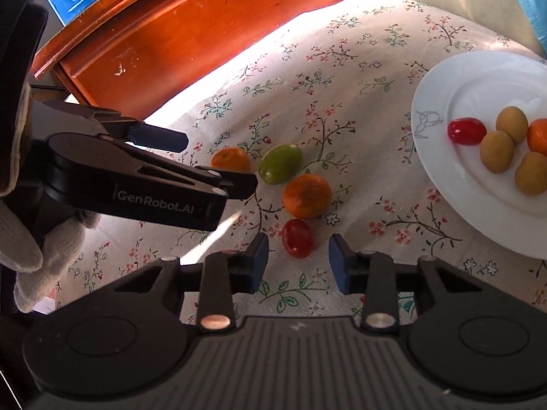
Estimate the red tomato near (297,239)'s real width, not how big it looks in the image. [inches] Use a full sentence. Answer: Measured across, the red tomato near (297,239) comes to 0.7 in.
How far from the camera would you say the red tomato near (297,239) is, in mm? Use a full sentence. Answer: The range from the camera to the red tomato near (297,239) is 167 mm.
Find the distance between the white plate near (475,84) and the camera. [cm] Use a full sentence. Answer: The depth of the white plate near (475,84) is 20.4 cm.
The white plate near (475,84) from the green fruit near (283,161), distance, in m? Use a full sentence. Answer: The segment joining the white plate near (475,84) and the green fruit near (283,161) has a length of 0.183 m.
